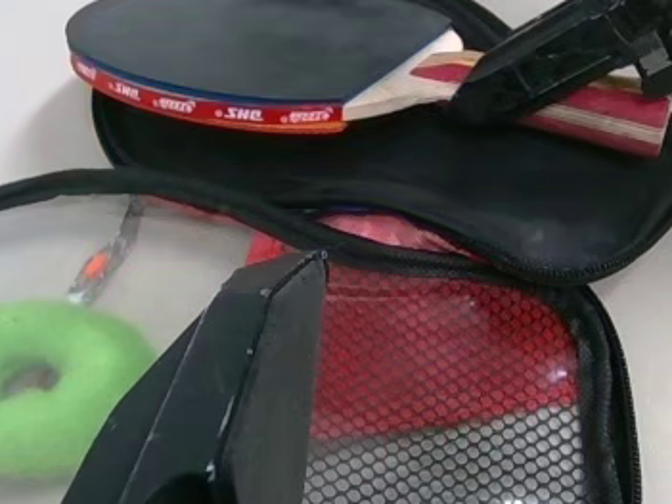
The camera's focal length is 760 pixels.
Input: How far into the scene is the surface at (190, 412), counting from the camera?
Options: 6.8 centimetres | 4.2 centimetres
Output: 6.8 centimetres
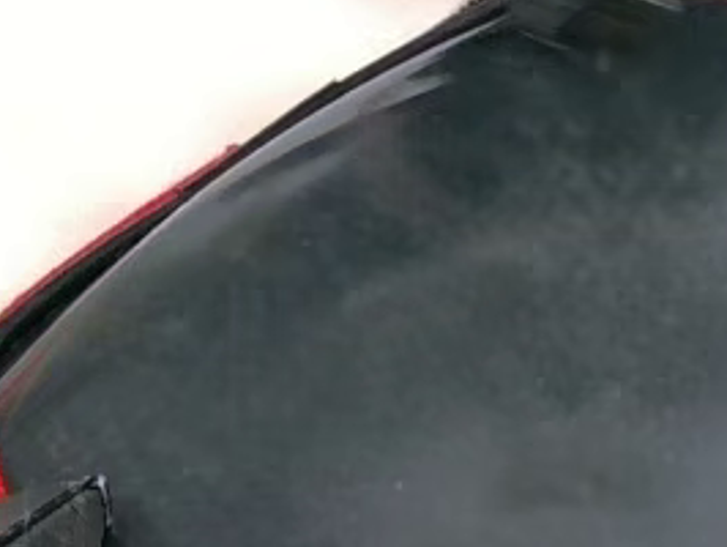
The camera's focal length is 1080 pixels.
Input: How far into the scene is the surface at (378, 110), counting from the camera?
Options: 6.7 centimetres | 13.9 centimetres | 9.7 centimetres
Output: 13.9 centimetres
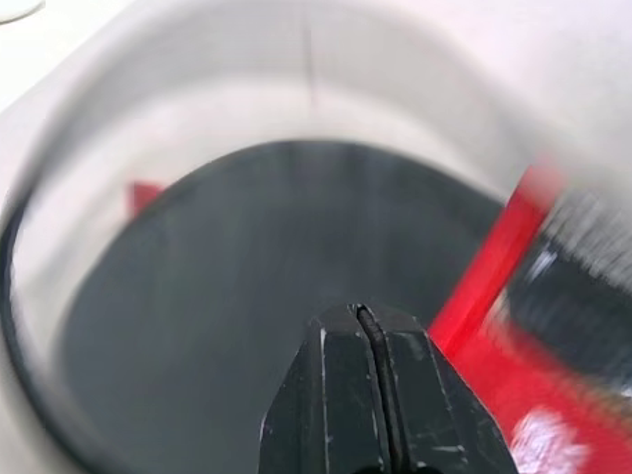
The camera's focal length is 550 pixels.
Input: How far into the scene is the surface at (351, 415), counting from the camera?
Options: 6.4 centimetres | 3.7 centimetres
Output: 6.4 centimetres
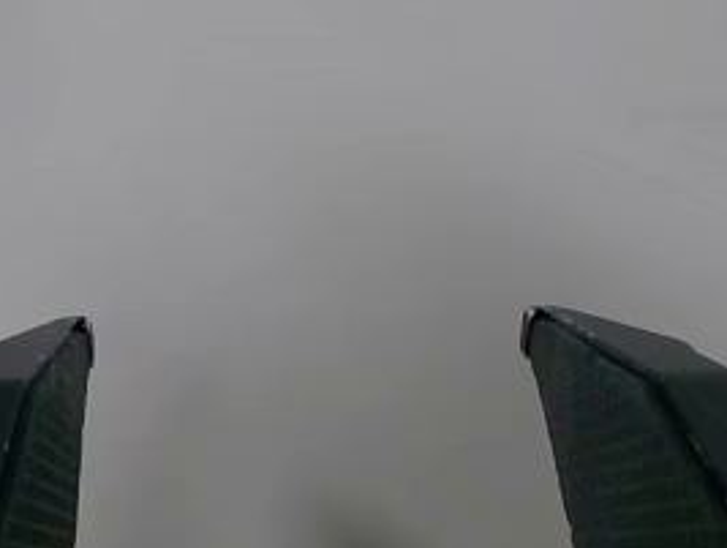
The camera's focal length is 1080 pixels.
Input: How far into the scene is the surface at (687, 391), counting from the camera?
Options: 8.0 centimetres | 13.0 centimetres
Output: 8.0 centimetres
